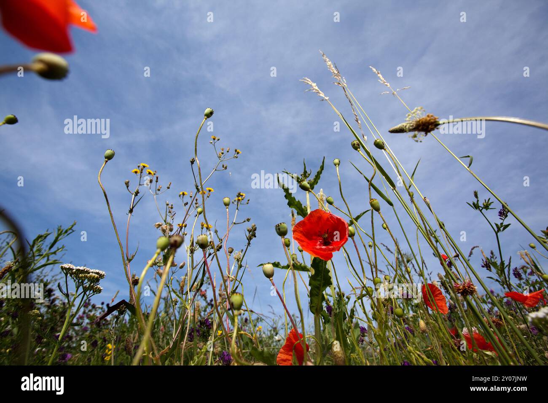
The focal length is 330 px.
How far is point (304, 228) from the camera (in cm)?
40.8
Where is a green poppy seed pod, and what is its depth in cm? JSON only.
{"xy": [49, 66], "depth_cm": 14.2}
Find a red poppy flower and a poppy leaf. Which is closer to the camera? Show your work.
Red poppy flower: at (321, 233), depth ≈ 41.4 cm
Poppy leaf: at (318, 284), depth ≈ 34.8 cm
Comparison: 34.8 < 41.4
Closer to the camera: poppy leaf
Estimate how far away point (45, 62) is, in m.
0.142
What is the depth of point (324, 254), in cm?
34.3
